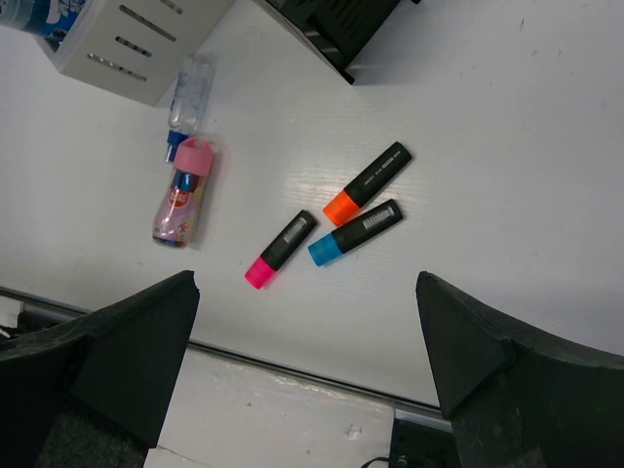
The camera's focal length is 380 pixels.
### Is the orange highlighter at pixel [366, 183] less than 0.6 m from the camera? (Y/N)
Y.

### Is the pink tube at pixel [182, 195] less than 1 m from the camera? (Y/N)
Y.

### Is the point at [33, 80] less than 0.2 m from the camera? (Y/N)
N.

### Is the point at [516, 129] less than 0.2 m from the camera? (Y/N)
N.

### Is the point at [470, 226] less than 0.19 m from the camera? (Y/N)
N.

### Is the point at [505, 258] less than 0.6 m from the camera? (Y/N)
Y.

